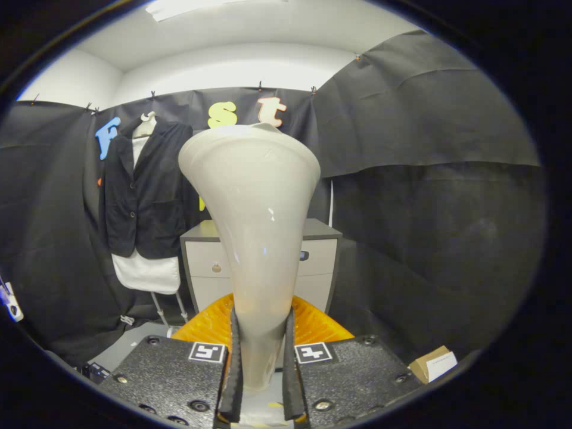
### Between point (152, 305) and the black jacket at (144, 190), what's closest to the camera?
black jacket at (144, 190)

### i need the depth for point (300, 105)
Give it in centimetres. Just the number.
114.0

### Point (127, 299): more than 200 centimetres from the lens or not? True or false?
false

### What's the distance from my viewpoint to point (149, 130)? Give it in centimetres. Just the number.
57.5

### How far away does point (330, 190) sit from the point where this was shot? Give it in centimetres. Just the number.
127.0

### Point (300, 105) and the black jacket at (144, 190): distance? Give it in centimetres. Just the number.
116.3

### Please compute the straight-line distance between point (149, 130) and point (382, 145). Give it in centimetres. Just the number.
99.8

